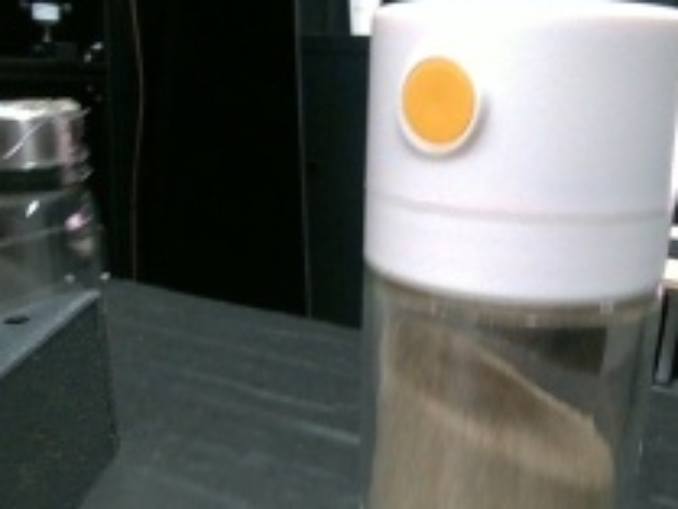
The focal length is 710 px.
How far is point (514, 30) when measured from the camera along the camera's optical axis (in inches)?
4.66

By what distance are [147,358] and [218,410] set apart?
0.07 metres

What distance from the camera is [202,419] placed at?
264 mm

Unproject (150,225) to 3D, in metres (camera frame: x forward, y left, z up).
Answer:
(1.494, 0.387, 0.060)

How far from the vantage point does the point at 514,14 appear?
0.387 feet

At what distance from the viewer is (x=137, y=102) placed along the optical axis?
4.733ft

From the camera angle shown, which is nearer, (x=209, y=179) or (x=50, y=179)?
(x=50, y=179)

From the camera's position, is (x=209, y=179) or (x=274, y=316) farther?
(x=209, y=179)

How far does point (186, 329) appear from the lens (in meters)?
0.36

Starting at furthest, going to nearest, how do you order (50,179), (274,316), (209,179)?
(209,179) > (274,316) > (50,179)

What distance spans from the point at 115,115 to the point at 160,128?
3.44 inches

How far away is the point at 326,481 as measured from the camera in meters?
0.23

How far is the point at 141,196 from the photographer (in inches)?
58.90

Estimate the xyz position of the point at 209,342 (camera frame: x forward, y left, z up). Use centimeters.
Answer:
(34.6, 6.2, -4.3)

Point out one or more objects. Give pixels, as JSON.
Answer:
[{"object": "shaker", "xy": [514, 348]}]

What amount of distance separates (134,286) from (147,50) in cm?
111.1

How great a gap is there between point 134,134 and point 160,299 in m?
1.12

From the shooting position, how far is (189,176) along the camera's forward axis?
141.9 centimetres
